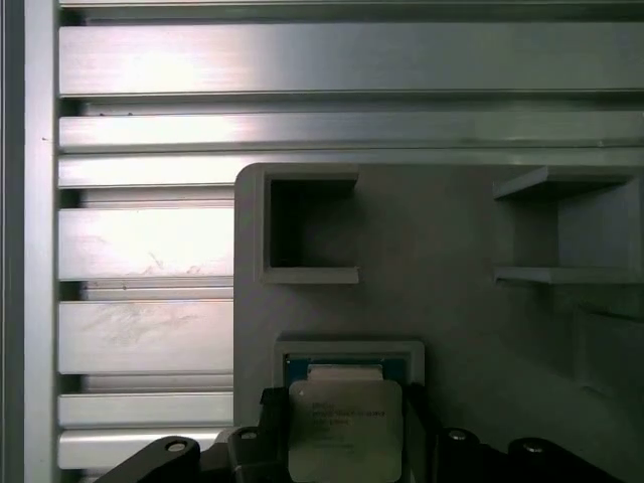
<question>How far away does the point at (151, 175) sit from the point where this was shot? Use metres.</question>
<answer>0.17 m</answer>
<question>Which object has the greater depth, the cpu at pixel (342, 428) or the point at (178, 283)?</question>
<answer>the point at (178, 283)</answer>
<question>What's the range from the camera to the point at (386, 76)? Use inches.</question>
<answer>7 in</answer>
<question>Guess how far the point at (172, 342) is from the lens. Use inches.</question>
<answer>7 in</answer>
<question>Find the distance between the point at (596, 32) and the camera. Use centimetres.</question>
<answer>17 cm</answer>
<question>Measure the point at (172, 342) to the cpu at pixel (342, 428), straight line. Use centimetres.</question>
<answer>8 cm</answer>
